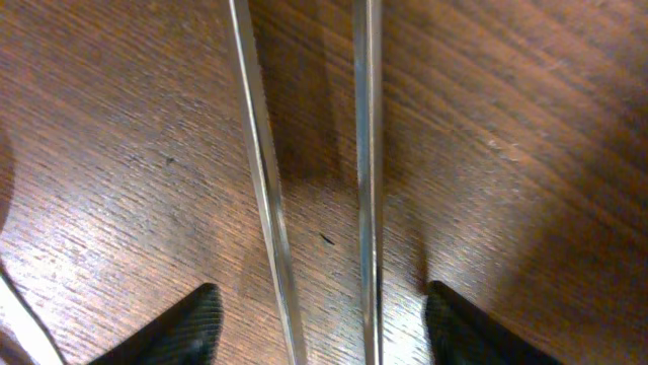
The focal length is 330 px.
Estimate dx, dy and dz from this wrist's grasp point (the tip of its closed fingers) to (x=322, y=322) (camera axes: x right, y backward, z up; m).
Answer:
(0.000, -0.010, -0.011)

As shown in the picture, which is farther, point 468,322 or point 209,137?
point 209,137

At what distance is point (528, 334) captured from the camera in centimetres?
10.2

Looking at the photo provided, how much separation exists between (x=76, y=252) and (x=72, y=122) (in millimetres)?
42

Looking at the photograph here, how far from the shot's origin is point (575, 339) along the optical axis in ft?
0.333

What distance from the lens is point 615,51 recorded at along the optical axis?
0.082m

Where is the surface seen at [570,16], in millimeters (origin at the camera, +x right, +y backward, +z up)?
(61, -81, 42)

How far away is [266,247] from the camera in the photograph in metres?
0.100

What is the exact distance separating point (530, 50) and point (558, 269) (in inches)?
2.49

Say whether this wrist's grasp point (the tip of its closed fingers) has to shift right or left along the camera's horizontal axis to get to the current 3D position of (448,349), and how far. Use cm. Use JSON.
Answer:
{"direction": "right", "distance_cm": 3.1}

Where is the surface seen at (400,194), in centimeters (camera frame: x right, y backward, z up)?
(2.1, -9.4, -0.3)

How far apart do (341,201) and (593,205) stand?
71 millimetres

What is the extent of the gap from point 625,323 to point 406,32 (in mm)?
109

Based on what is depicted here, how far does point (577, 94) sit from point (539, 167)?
0.82 inches

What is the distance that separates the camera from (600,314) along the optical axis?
9.9 centimetres

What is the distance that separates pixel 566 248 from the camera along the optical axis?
0.095 metres

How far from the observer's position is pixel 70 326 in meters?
0.111

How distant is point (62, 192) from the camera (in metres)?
0.099

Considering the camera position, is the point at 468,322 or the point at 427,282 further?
the point at 427,282

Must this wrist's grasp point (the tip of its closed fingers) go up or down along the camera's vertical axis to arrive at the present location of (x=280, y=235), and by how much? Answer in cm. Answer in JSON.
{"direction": "up", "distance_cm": 1.8}

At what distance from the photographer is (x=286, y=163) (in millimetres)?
94

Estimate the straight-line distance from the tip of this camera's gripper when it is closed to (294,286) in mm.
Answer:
11

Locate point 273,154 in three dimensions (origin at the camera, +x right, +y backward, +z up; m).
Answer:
(-0.014, -0.093, 0.008)

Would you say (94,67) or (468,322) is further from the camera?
(94,67)
